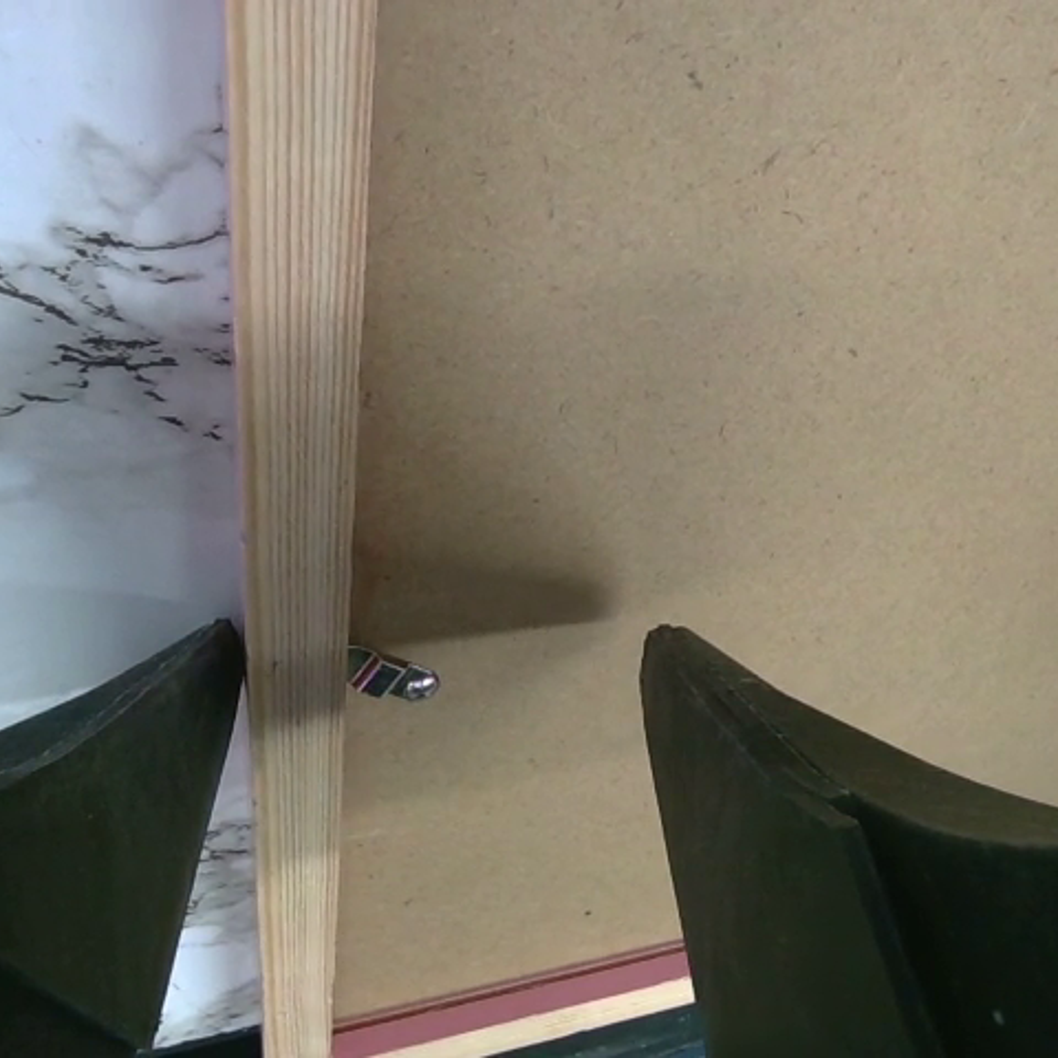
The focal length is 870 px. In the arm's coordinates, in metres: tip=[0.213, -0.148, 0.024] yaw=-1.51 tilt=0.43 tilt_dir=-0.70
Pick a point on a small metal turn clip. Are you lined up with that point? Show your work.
Small metal turn clip: pixel (375, 673)
Going straight down, the gripper lands at: (432, 619)
Error right in the picture ≈ -0.011 m
Error up in the picture ≈ -0.008 m
Picture right, in the arm's axes = (cos(yaw), sin(yaw)) = (cos(-1.51), sin(-1.51)) = (0.061, -0.998)
Picture up, in the arm's axes = (-sin(yaw), cos(yaw)) = (0.998, 0.061)
Move = error right * picture right + error up * picture up = -0.011 * (0.061, -0.998) + (-0.008) * (0.998, 0.061) = (-0.009, 0.010) m
New position = tip + move = (0.213, -0.148) + (-0.009, 0.010) = (0.204, -0.138) m
Length of the move = sqrt((-0.009)^2 + 0.010^2) = 0.013 m
Lined up (within 0.02 m)? 0.013 < 0.02, so yes
